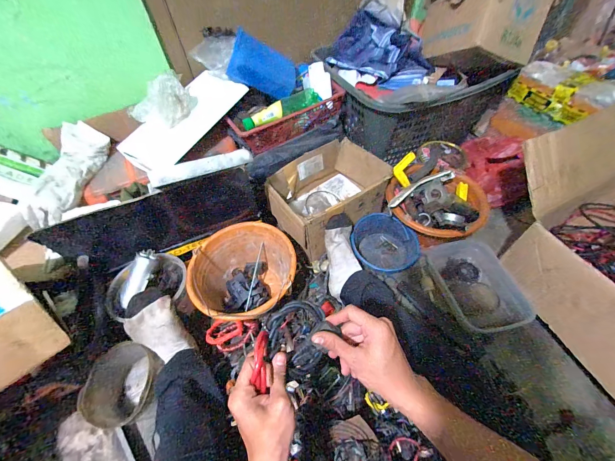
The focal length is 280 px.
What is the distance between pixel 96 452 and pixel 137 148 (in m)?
0.685

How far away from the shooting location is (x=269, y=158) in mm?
769

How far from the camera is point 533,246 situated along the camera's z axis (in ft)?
2.089

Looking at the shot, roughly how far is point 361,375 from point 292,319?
0.114 metres

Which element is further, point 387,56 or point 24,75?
point 387,56

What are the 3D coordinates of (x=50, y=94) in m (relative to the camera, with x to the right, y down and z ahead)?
(-0.620, -0.327, 0.668)

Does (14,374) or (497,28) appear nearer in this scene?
(14,374)

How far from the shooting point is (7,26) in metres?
0.559

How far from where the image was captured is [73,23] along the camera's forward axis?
616 mm

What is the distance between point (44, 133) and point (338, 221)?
77.1cm

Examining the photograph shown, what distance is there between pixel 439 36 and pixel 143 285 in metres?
1.061

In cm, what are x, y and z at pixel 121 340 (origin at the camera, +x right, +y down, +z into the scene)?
(-43.7, 25.9, 65.1)

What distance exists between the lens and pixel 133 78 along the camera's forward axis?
74.1cm

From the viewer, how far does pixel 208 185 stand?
733mm

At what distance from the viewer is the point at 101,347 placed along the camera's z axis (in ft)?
1.986

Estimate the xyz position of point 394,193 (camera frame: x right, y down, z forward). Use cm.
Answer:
(24.6, -10.3, 78.2)

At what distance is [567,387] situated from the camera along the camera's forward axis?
1.971ft

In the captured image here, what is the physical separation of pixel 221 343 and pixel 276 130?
0.565m

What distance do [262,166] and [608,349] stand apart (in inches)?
33.92

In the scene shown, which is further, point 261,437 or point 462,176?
point 462,176

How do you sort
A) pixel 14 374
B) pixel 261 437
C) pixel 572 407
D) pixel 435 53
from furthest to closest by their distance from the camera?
pixel 435 53, pixel 572 407, pixel 14 374, pixel 261 437

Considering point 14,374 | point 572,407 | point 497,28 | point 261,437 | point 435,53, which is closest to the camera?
point 261,437

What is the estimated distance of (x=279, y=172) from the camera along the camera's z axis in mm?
756
